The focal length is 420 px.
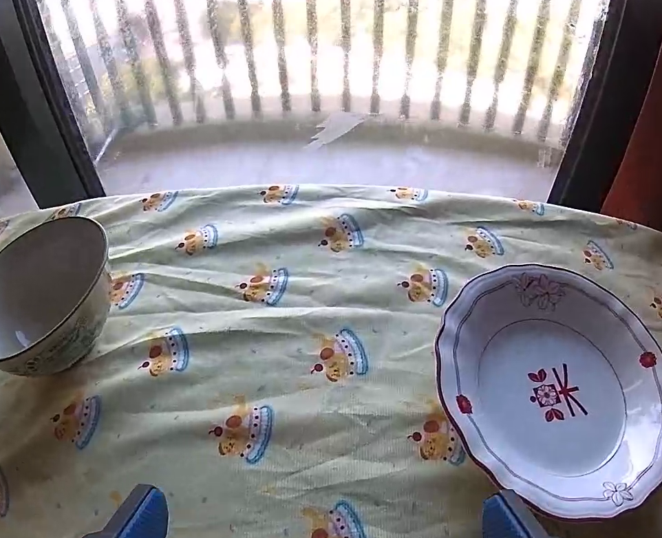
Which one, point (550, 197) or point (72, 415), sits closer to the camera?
point (72, 415)

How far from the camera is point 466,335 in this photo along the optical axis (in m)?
0.245

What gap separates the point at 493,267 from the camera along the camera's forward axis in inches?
12.61

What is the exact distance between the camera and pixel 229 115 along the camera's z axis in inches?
21.59

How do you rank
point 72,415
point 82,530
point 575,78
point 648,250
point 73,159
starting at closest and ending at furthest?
point 82,530
point 72,415
point 648,250
point 575,78
point 73,159

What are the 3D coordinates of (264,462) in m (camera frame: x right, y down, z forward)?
(-0.037, 0.107, 0.216)

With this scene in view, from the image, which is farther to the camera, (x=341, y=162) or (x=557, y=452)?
(x=341, y=162)

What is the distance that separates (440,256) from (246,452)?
8.03 inches

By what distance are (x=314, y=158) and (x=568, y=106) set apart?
0.359 metres

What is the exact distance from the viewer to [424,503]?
0.198 metres

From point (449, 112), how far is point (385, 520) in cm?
49.4

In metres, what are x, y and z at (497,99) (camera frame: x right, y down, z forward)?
(0.214, -0.235, 0.500)

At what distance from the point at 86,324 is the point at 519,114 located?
54.5cm

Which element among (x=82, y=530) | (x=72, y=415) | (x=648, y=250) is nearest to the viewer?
(x=82, y=530)

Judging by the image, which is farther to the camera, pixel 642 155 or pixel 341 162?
pixel 341 162

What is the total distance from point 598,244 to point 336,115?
35.6cm

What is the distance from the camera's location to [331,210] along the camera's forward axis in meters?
0.357

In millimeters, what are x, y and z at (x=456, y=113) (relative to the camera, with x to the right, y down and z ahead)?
(163, -214, 524)

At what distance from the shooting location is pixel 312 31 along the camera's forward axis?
0.464m

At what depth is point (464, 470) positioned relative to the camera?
0.689ft

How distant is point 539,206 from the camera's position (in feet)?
1.229

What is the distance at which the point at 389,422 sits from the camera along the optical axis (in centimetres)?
23.2

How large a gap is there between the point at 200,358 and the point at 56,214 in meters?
0.275
